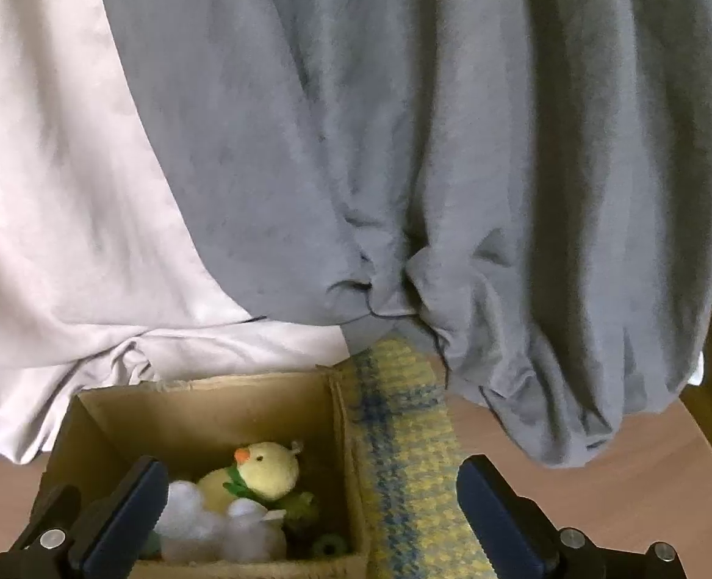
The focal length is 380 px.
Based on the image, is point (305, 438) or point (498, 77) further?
point (305, 438)

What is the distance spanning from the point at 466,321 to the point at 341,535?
285mm

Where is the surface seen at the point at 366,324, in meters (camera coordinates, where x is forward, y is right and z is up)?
(0.513, 0.014, -0.047)

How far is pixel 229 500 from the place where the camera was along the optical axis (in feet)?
0.841

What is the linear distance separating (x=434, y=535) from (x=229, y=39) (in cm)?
46.7

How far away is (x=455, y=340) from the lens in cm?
46.4

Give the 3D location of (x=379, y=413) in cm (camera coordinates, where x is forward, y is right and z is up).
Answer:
(42.6, 2.9, -14.5)

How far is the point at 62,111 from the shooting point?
25.3 centimetres

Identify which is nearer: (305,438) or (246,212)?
(305,438)

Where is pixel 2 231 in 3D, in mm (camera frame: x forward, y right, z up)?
(269, -373, 87)

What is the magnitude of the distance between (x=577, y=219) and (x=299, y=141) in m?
0.252

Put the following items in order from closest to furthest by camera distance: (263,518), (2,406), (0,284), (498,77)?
(263,518) → (498,77) → (0,284) → (2,406)

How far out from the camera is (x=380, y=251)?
405mm

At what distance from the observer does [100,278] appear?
33.2 centimetres

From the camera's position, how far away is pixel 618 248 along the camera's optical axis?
0.973 feet

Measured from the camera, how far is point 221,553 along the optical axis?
19.0cm

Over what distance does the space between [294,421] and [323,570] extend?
5.88 inches

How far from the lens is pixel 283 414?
0.297m

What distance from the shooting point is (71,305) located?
33.7cm

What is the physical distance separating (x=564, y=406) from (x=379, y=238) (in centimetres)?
28.2

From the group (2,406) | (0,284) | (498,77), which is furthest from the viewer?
(2,406)

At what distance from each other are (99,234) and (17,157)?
0.411ft

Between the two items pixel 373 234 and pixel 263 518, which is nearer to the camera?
pixel 263 518
